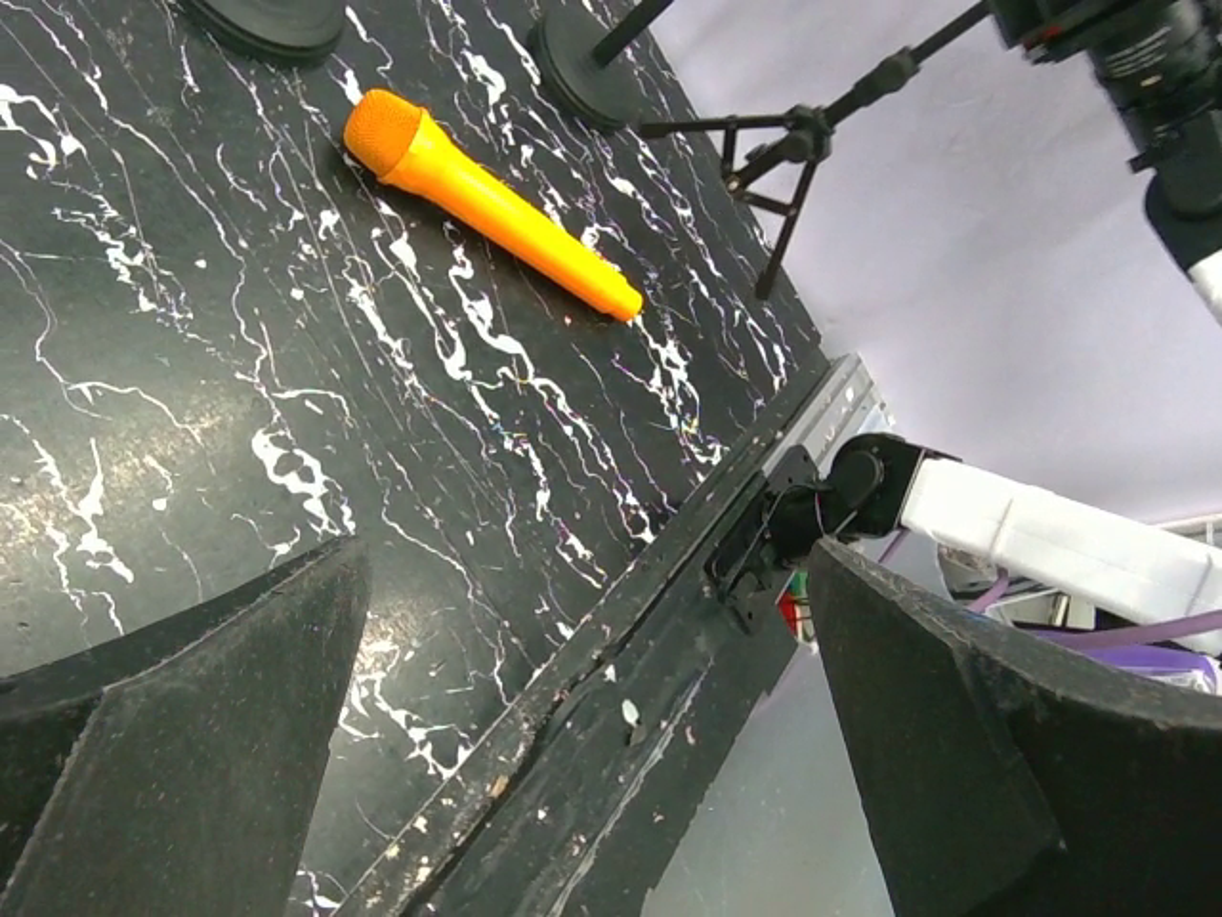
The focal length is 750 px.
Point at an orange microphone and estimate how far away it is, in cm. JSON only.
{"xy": [392, 134], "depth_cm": 42.8}
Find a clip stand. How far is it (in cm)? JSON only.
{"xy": [583, 71], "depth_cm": 61.2}
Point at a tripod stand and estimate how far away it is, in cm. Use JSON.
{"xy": [808, 125], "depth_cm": 49.7}
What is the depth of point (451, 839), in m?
0.39
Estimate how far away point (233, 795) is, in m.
0.09
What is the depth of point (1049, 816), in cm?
7.1
